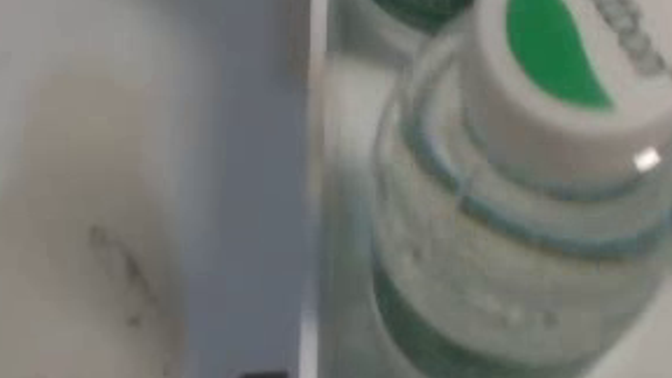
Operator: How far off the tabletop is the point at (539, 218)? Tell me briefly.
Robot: Its height is 14.7 cm.
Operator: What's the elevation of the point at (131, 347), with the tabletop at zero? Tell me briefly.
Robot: Its height is 0.0 cm.
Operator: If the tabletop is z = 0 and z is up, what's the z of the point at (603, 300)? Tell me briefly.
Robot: It's 12.0 cm up.
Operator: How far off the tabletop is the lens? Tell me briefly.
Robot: It's 35.7 cm up.
